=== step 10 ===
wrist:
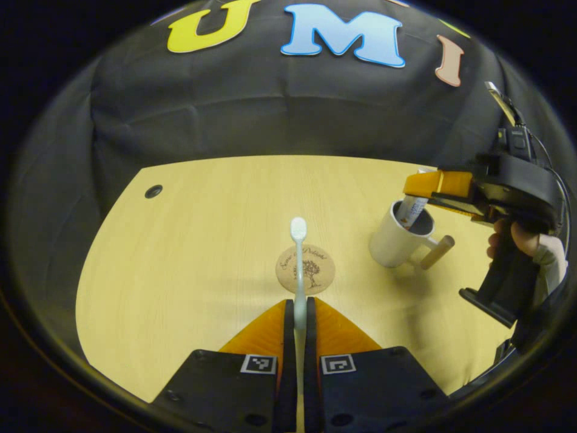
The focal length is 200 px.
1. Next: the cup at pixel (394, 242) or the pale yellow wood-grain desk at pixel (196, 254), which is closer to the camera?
the cup
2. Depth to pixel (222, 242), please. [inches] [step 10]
15.4 in
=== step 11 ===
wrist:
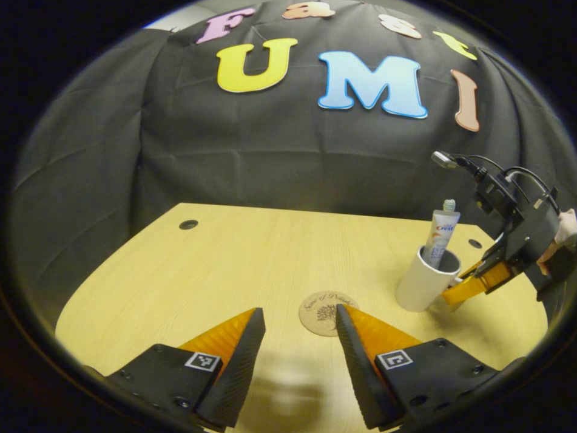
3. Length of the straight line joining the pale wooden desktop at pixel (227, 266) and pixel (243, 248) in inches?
2.8 in
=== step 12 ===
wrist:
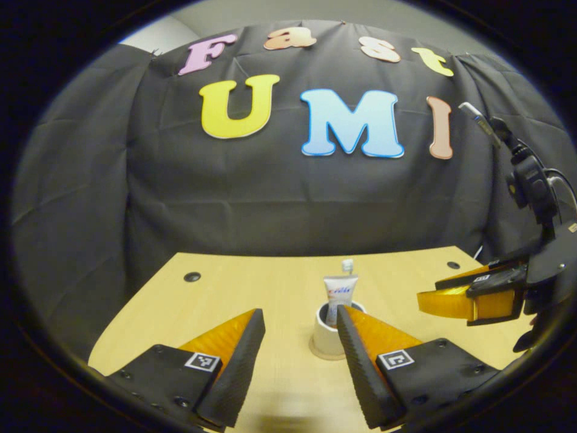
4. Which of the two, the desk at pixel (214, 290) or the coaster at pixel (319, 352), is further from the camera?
the desk
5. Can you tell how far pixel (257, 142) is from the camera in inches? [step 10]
24.5 in
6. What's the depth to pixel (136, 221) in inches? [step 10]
16.8 in
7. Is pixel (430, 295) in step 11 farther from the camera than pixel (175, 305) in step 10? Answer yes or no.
no
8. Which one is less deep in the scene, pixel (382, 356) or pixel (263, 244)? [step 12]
pixel (382, 356)
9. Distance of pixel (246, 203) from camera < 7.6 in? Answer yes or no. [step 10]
no
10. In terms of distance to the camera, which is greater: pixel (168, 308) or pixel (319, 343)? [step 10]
pixel (168, 308)
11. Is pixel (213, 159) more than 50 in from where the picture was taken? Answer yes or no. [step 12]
no
